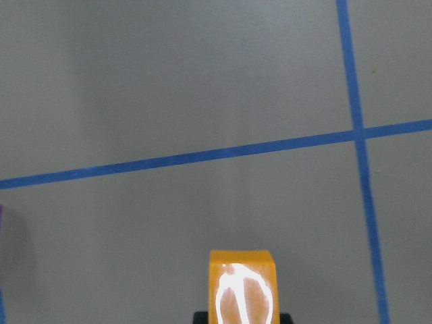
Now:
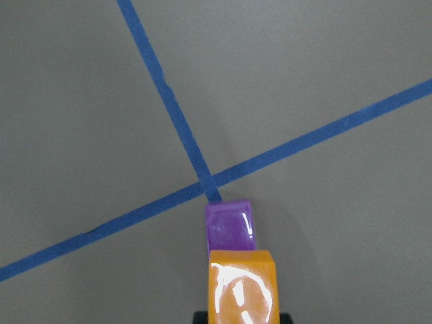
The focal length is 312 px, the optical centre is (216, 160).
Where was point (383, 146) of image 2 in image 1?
[94, 197]
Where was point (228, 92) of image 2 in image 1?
[4, 129]
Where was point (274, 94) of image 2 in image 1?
[33, 140]
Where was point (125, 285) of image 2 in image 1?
out of view
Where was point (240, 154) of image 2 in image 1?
[2, 174]
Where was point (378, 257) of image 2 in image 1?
[72, 269]
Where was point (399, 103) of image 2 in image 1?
[112, 171]
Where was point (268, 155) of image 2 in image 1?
[19, 180]
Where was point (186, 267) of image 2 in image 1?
out of view
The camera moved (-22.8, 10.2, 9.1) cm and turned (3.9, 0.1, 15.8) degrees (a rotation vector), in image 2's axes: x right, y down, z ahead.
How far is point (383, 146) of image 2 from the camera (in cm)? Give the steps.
In image 1: (94, 197)
Lens distortion: small
With the camera's turn undone = (94, 197) rotated by (-3.9, -0.1, -15.8) degrees = (109, 251)
Parallax in x = 109 - 383 = -274 px
Pixels from centre = 109 - 216 = -107 px
Depth = (focal length * move right - pixels from centre * move ahead) / parallax = (312 * (-22.8) - (-107) * 9.1) / (-274) = (-7113.6 - (-973.7)) / (-274) = -6139.9 / (-274) = 22.4 cm
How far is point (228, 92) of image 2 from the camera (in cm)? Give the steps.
In image 1: (4, 129)
Lens distortion: small
With the camera's turn undone = (4, 129) rotated by (-3.9, -0.1, -15.8) degrees = (5, 209)
Parallax in x = 5 - 228 = -223 px
Pixels from centre = 5 - 216 = -211 px
Depth = (focal length * move right - pixels from centre * move ahead) / parallax = (312 * (-22.8) - (-211) * 9.1) / (-223) = (-7113.6 - (-1920.1)) / (-223) = -5193.5 / (-223) = 23.3 cm
